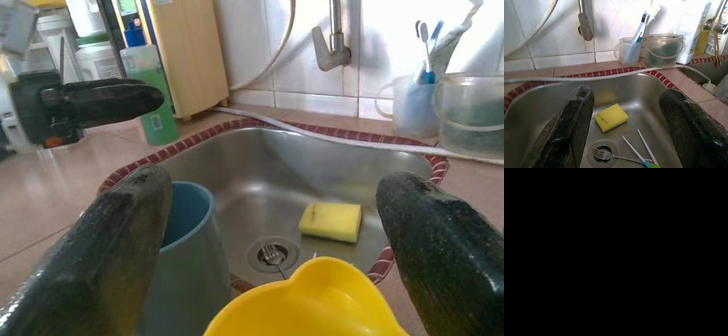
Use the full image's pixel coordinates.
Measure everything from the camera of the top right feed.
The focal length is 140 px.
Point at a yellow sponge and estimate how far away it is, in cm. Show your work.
Pixel: (610, 117)
Endpoints: (597, 124), (623, 111)
Size in the image = √((623 − 597)² + (124 − 111)²) = 29 px
Actual size ≈ 9.6 cm
Depth = focal length × actual size ÷ size in the image = 140 × 9.6 ÷ 29 = 46.3 cm
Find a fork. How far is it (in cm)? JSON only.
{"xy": [606, 154], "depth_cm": 38.5}
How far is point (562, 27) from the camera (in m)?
0.40
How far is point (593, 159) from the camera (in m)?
0.37
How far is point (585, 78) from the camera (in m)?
0.41
